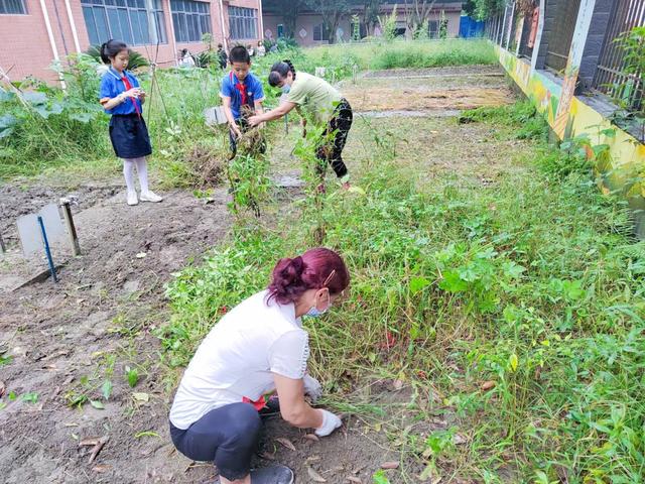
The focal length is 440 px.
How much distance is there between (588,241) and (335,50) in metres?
19.8

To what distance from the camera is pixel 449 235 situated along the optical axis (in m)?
3.09

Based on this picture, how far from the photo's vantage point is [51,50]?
13.4 m

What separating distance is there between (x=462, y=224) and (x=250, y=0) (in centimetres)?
3411

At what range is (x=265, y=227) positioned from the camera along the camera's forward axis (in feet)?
11.7

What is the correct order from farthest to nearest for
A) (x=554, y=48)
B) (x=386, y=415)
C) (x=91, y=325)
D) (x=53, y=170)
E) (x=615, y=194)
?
1. (x=554, y=48)
2. (x=53, y=170)
3. (x=615, y=194)
4. (x=91, y=325)
5. (x=386, y=415)

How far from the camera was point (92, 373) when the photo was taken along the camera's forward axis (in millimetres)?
2426

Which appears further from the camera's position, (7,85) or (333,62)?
(333,62)

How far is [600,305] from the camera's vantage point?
7.47 ft

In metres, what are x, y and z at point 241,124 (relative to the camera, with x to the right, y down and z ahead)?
(-0.73, -1.05, 3.94)

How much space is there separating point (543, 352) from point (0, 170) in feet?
22.4

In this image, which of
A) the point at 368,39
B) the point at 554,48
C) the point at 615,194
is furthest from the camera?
the point at 368,39

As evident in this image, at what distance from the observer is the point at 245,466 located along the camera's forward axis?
1.69 metres

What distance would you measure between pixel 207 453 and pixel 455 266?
1.66 m

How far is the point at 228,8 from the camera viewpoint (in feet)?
92.7

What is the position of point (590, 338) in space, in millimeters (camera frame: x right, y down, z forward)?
(1222, 440, 2014)

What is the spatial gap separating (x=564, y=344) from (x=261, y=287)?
171 centimetres

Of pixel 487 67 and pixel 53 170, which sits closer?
pixel 53 170

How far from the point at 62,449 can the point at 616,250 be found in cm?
327

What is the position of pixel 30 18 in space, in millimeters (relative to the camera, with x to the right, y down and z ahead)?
(-8274, -6331, 12500)

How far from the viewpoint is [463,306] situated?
96.3 inches

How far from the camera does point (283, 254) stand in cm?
316

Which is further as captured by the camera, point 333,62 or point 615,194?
point 333,62
